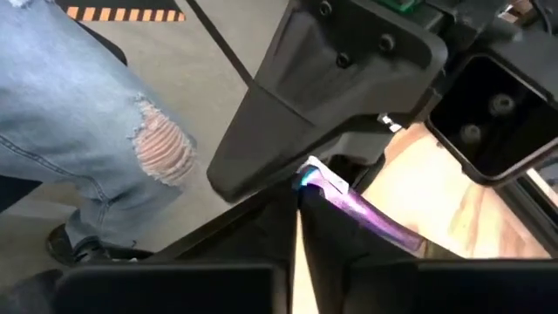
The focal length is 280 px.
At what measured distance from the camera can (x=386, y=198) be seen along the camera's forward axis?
23.8 centimetres

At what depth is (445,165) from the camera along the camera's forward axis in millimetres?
329

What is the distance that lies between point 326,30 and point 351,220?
69mm

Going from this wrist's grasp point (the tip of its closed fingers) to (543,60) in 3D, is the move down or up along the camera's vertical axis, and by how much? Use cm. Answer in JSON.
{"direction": "up", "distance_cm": 5.3}

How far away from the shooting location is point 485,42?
0.11m

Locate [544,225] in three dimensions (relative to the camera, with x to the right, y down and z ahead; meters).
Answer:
(0.342, 0.088, 0.360)

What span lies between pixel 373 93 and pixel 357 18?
2.7cm

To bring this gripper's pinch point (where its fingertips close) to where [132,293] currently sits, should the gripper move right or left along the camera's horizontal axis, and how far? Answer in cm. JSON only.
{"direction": "left", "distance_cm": 2.9}

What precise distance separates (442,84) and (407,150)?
194 mm

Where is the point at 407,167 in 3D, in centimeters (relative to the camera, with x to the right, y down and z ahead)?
(12.9, 1.1, 28.2)

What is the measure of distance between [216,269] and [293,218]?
0.05 meters

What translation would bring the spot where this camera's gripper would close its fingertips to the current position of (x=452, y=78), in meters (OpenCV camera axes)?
(0.062, -0.051, 0.008)

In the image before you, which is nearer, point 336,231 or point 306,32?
point 336,231

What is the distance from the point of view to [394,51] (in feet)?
0.32

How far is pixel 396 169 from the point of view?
10.59 inches

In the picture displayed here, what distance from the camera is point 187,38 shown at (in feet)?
4.32

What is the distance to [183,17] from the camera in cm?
137.9

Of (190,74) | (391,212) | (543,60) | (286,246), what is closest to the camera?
(286,246)

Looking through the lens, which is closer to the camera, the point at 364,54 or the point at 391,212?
the point at 364,54

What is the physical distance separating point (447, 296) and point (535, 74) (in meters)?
0.10

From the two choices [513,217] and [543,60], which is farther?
[513,217]

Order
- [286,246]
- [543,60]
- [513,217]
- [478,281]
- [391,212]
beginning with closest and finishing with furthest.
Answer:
1. [478,281]
2. [286,246]
3. [543,60]
4. [391,212]
5. [513,217]

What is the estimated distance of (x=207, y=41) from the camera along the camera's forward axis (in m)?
1.38

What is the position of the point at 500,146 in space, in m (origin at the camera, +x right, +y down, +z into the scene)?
(0.095, -0.004, 0.119)

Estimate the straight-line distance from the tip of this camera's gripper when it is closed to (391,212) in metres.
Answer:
0.15

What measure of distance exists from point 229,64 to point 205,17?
1.054 feet

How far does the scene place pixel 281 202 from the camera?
0.09m
